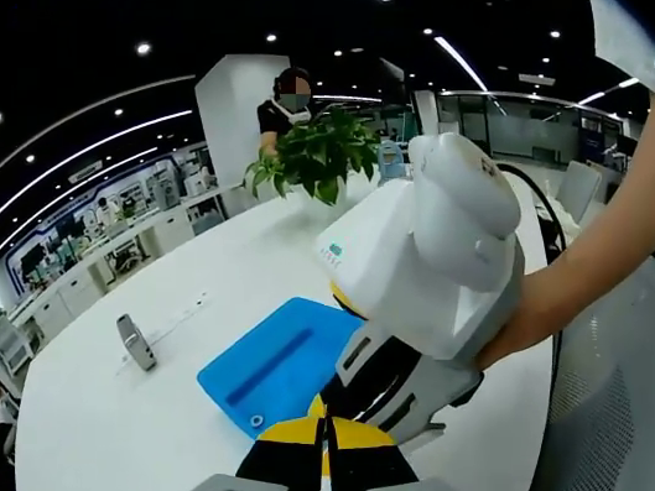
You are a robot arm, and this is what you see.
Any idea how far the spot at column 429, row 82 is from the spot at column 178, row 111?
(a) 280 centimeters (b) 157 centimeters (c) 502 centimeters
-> c
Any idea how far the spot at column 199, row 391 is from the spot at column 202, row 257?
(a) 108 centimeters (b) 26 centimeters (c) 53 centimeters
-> c
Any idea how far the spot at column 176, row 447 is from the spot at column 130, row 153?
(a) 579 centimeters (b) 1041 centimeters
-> a
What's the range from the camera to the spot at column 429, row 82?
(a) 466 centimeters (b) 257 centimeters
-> a
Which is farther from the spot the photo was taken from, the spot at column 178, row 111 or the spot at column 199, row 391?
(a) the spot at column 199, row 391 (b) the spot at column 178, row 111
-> b
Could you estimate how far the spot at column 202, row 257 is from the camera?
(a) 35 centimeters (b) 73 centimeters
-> b
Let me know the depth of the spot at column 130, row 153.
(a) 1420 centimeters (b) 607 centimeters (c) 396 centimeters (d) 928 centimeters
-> c
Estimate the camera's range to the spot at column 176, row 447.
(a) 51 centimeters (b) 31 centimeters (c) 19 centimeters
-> c
